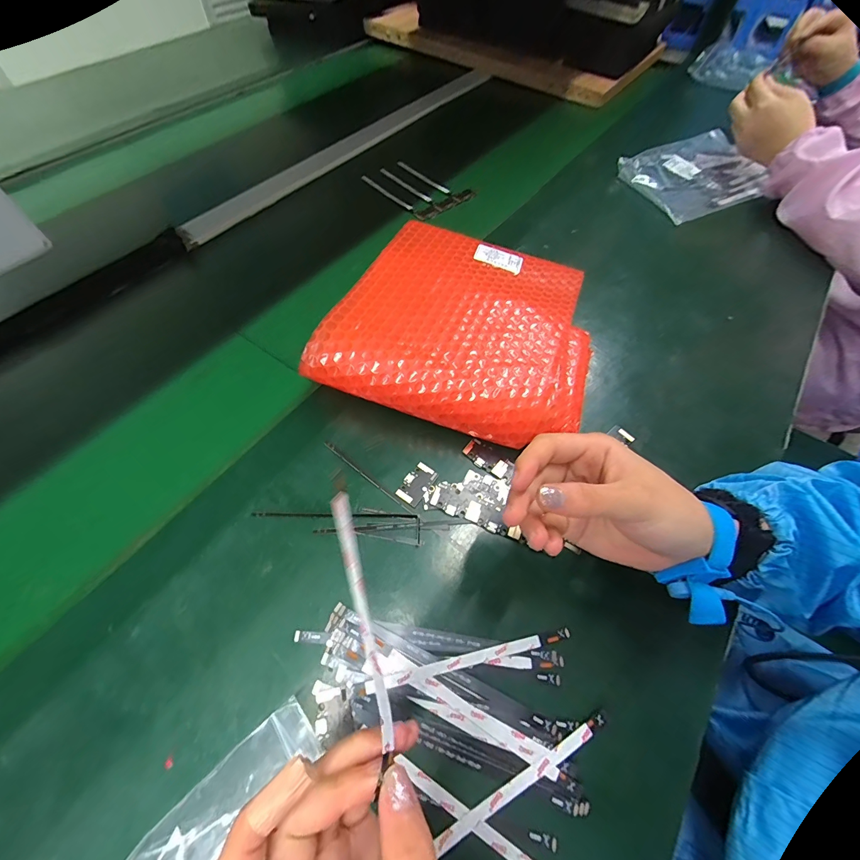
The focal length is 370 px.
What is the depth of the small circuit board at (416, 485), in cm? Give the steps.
Opposite edges: (431, 468), (406, 503)
True size: about 3.7 cm
Size in pixels = sqrt((431 - 406)^2 + (503 - 468)^2) = 43 px
Distance from the camera = focal length * true size / size in pixels = 370 * 3.7 / 43 = 31.8 cm
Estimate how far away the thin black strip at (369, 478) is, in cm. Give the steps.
Opposite edges: (325, 443), (408, 509)
True size: about 9.1 cm
Size in pixels = sqrt((408 - 325)^2 + (509 - 443)^2) = 106 px
Distance from the camera = focal length * true size / size in pixels = 370 * 9.1 / 106 = 31.8 cm
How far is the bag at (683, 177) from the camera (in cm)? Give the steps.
Opposite edges: (618, 160), (767, 179)
True size: about 23.0 cm
Size in pixels = sqrt((767 - 618)^2 + (179 - 160)^2) = 150 px
Distance from the camera = focal length * true size / size in pixels = 370 * 23.0 / 150 = 56.7 cm
